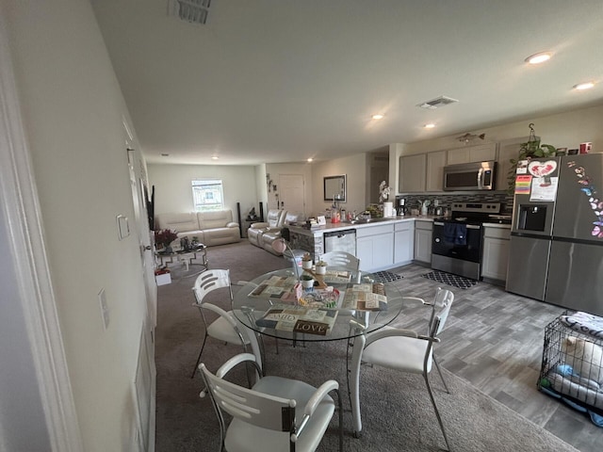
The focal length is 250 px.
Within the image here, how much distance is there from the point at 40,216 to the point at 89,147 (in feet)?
2.04

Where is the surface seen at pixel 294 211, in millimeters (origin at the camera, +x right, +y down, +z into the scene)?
(-232, -480, 8281)

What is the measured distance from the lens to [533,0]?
1293mm

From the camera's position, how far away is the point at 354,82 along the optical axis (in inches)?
85.7

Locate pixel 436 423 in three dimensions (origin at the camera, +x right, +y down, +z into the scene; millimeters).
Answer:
(842, 1229, 1568)

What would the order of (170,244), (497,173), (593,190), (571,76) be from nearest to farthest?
(571,76), (593,190), (497,173), (170,244)

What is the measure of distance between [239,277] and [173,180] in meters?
4.47

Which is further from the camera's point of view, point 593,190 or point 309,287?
point 593,190

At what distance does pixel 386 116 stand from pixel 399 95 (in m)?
0.68

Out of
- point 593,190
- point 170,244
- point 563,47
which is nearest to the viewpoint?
point 563,47

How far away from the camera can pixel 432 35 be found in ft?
5.10

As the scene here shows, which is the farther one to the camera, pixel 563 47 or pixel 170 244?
pixel 170 244

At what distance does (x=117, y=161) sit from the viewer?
1558mm

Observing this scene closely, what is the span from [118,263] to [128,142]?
1650 mm

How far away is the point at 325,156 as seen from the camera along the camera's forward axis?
6660 millimetres

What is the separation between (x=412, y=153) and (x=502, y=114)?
73.3 inches

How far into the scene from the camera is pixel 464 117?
333cm

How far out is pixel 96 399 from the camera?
2.30 feet

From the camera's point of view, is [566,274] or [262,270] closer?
[566,274]

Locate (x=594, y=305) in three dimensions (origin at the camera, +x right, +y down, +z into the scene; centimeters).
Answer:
(316, 86, 272)

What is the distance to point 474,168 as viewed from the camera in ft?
12.9

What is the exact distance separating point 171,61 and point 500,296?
14.3 feet

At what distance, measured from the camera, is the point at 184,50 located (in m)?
1.63
